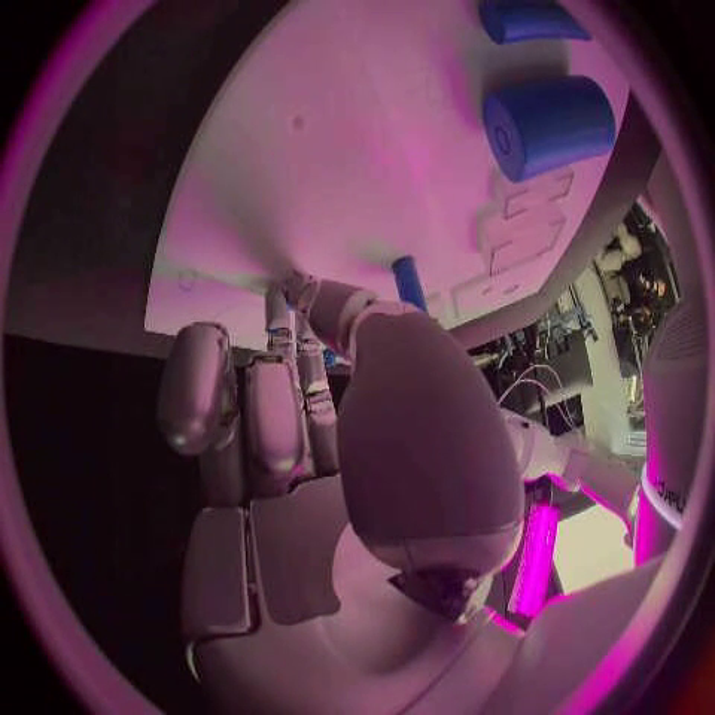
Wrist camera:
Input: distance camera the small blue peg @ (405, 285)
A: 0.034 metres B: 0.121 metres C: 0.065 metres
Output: B
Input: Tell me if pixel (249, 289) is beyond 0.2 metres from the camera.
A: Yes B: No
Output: B
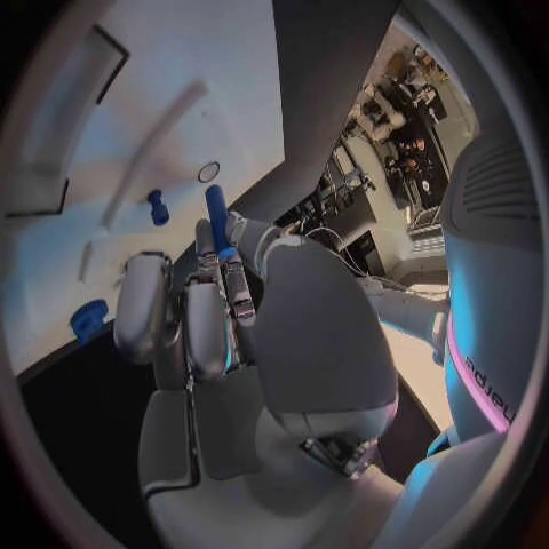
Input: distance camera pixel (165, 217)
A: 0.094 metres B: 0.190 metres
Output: A
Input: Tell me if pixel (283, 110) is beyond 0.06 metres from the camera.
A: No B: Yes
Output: B
